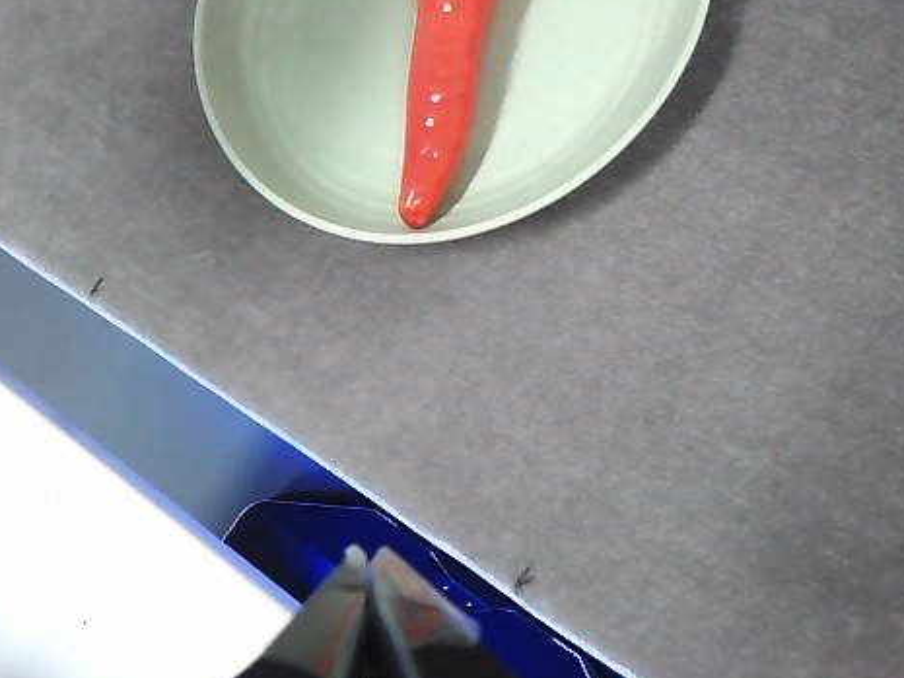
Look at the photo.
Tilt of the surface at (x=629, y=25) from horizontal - 22 deg
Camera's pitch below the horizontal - 70 deg
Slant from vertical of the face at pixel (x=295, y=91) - 89 deg
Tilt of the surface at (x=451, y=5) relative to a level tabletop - 15 deg
